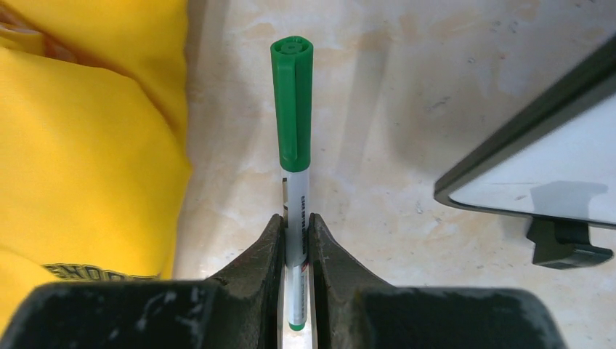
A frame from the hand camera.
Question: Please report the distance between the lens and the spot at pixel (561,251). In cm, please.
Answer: Estimated at 12.5 centimetres.

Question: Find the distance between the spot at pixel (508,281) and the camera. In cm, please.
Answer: Depth: 16.5 centimetres.

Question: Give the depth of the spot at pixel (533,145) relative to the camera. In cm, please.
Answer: Approximately 6.7 centimetres.

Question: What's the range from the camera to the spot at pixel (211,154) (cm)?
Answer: 16.3 centimetres or so.

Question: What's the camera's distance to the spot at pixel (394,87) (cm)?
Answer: Its depth is about 14.1 centimetres.

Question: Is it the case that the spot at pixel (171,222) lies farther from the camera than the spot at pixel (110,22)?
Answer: yes

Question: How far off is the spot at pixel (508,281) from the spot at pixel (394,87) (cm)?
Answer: Close to 11.9 centimetres.

